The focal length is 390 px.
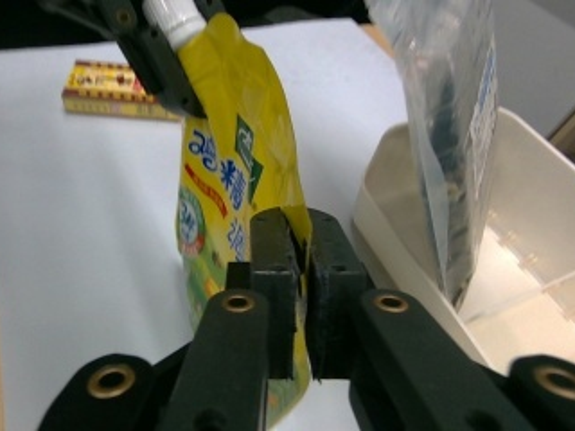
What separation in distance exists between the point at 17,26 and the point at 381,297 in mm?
1556

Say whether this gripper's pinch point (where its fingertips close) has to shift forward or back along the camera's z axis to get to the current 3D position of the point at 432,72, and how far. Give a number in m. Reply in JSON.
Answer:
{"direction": "forward", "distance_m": 0.057}

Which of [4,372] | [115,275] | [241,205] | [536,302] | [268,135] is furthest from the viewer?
[536,302]

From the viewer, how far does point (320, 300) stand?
0.080 m

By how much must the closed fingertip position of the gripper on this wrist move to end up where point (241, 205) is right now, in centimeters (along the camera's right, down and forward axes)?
(-1.8, -1.2, 3.7)

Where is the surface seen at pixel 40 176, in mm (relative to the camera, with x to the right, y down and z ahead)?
(-218, -34, 326)

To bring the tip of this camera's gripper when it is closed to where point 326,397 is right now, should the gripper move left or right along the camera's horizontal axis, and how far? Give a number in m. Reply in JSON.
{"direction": "right", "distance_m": 0.026}

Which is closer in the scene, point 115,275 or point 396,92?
point 115,275

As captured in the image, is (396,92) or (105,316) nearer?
(105,316)

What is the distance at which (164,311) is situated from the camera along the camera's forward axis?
0.278 meters

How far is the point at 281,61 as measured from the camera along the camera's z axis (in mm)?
499

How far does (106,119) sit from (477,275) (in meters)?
0.378

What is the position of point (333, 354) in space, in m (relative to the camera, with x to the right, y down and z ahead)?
(0.009, 0.029, 0.082)

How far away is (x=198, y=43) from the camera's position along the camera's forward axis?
0.139m

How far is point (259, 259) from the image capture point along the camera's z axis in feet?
0.277

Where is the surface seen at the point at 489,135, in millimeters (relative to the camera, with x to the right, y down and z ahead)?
(136, -54, 275)

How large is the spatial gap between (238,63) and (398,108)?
0.398m

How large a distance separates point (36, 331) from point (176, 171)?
174 mm

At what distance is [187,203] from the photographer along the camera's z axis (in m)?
0.193

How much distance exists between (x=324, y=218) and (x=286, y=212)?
0.011 metres

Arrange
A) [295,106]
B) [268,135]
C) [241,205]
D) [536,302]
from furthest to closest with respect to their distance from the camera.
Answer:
[295,106] > [536,302] > [241,205] > [268,135]

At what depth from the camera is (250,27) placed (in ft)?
5.552

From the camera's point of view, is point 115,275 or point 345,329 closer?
point 345,329

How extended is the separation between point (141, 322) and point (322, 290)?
0.229 meters

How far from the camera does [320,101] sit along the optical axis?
0.461 meters

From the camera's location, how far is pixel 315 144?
1.363 ft

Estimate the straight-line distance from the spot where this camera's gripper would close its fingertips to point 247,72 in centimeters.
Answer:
5.2
